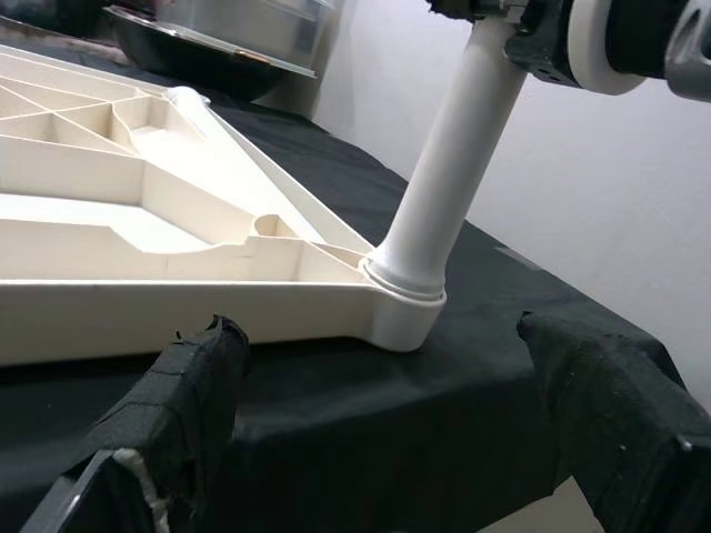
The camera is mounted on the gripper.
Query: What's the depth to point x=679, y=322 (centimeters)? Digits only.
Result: 47.2
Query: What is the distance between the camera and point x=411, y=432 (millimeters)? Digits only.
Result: 253
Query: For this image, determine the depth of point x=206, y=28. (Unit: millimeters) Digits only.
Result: 861
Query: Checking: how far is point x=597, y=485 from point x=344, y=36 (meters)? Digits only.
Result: 0.979
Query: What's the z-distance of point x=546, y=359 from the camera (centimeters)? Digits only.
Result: 9.6
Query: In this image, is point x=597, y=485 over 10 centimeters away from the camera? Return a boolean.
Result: False
